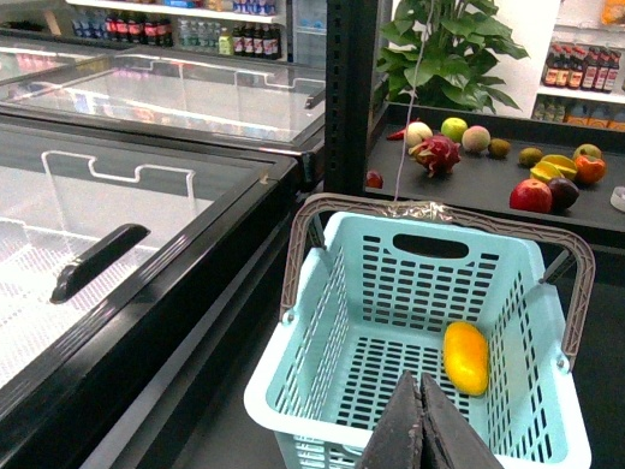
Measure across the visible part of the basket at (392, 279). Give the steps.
Physical size ~ 28.9 cm
Opposite edges: (265, 349), (574, 355)
Apparent size = sqrt((574 - 265)**2 + (355 - 349)**2) = 309 px
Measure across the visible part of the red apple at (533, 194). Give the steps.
Physical size ~ 9.2 cm
Opposite edges: (512, 192), (551, 197)
Apparent size = sqrt((551 - 512)**2 + (197 - 192)**2) = 39 px
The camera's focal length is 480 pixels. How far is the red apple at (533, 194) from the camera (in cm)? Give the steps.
Depth = focal length * physical size / apparent size = 480 * 9.2 / 39 = 113.2 cm
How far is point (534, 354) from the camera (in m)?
0.514
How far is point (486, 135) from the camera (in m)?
1.484
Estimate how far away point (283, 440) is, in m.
0.415
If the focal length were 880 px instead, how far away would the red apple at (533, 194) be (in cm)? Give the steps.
Depth = focal length * physical size / apparent size = 880 * 9.2 / 39 = 207.6 cm
